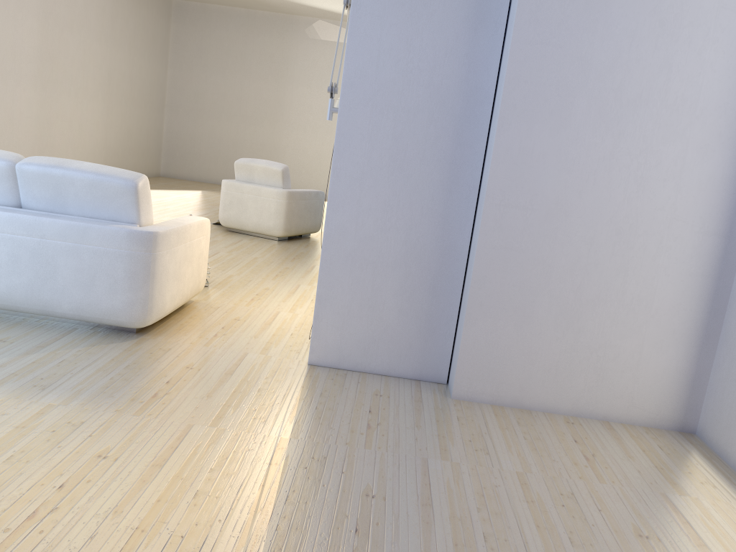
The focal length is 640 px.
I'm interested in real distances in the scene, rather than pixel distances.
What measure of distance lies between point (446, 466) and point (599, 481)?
588 mm

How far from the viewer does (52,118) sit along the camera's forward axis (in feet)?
29.8

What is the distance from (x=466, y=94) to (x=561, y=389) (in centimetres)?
146

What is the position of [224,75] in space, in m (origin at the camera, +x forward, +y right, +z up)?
(13.13, -2.95, 4.14)

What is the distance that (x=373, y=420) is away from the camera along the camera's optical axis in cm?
270

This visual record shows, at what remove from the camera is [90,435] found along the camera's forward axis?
2246mm

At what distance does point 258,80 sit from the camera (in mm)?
13113

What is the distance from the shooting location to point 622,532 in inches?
82.1

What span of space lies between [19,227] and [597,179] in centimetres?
280

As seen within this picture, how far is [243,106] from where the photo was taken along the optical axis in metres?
13.2

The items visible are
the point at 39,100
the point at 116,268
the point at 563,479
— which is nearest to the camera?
the point at 563,479

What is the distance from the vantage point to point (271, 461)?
7.34ft

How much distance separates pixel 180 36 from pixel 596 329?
12.3 metres

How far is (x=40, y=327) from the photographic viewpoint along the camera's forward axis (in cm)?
328

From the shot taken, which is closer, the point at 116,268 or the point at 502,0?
the point at 502,0

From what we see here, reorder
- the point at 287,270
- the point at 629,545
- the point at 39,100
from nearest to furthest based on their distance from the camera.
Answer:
1. the point at 629,545
2. the point at 287,270
3. the point at 39,100

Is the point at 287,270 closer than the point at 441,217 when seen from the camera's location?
No

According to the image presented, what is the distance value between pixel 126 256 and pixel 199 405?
3.28 feet

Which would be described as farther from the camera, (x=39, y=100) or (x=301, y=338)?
(x=39, y=100)

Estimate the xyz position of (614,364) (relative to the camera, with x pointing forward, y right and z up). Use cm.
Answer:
(299, 116, -41)

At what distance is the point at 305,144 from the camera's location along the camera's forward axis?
13.3 meters

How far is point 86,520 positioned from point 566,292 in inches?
84.5

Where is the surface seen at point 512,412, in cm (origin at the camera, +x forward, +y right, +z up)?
(299, 67, -64)
